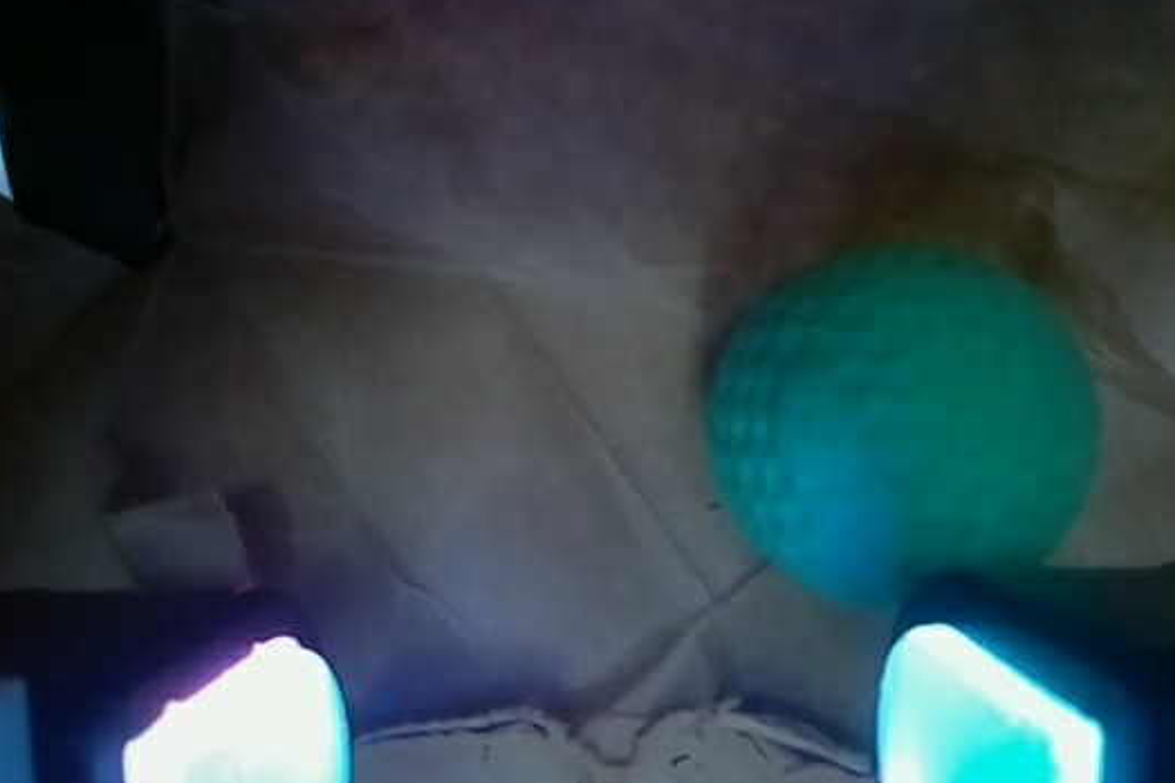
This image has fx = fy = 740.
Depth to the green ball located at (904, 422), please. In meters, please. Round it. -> 0.07
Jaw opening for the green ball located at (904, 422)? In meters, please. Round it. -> 0.04
